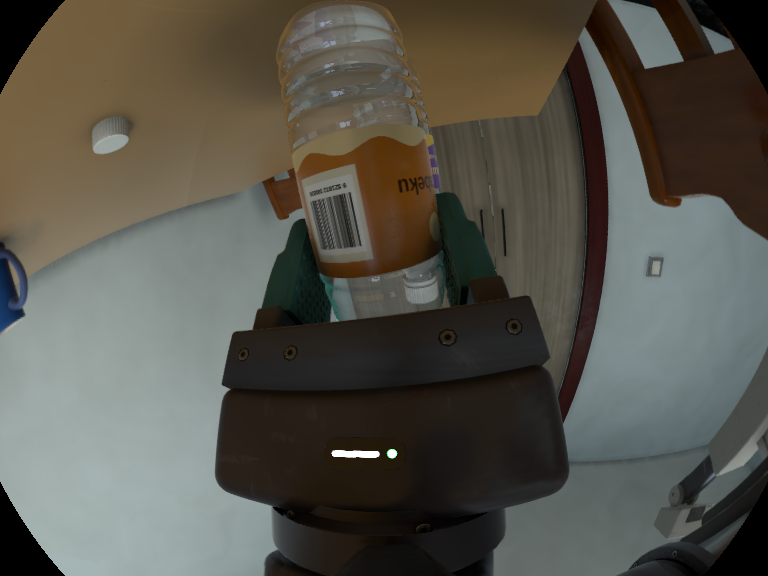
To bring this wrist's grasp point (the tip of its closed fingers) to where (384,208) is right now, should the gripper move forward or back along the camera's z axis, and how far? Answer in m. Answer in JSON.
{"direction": "back", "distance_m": 0.044}

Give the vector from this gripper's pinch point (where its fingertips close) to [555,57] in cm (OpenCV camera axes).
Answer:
(15.6, -17.9, 0.0)

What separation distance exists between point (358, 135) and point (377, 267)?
0.152 feet

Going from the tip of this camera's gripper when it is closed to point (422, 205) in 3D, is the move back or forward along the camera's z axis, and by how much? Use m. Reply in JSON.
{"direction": "back", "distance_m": 0.037}

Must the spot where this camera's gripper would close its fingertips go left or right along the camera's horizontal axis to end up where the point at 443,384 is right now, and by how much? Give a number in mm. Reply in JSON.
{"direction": "right", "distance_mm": 17}

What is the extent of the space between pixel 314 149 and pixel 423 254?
5.5 cm

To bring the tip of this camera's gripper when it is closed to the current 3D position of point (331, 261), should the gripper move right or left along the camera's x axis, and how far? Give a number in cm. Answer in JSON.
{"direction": "left", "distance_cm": 1.7}

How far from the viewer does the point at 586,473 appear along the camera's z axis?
106.6 cm

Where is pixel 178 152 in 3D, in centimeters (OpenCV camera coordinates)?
(-24.3, -16.0, 20.8)

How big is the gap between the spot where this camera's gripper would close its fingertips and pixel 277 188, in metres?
0.760

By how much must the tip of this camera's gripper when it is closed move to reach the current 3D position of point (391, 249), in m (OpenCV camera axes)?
(0.005, 0.014, -0.038)

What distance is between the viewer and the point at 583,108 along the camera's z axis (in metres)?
0.558

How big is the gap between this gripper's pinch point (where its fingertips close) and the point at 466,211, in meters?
0.934

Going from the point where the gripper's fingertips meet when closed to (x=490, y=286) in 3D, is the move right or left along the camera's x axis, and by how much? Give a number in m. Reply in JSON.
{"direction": "right", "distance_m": 0.035}

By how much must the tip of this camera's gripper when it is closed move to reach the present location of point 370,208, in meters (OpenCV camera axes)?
(-0.002, 0.001, -0.045)

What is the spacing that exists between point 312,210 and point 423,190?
42mm

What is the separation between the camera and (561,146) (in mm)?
683

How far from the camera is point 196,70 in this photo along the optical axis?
90 mm

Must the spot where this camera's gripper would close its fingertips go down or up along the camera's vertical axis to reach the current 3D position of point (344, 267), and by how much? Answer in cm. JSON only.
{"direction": "down", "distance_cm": 2.0}

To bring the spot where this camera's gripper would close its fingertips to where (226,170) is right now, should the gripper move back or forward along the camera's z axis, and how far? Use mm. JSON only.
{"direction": "forward", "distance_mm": 269}
